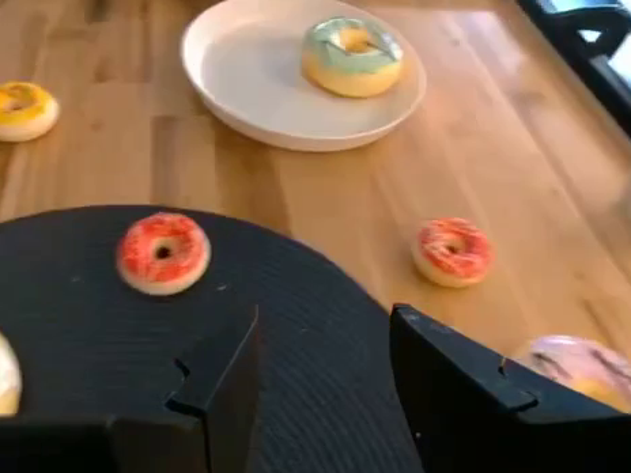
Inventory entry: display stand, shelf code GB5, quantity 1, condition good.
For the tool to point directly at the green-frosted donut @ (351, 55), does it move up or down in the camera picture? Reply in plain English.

Up in the wrist-cam view.

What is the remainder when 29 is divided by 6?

The remainder is 5

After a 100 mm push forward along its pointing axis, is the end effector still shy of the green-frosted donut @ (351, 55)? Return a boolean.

true

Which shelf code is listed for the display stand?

The display stand's shelf code is GB5.

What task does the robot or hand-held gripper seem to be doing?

It seems to be picking up or sorting toy donuts on a table.

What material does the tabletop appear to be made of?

Wood

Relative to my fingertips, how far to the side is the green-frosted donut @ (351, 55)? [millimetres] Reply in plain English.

It's 37 mm to the right.

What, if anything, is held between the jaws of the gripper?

The gripper's jaws are open and holding nothing.

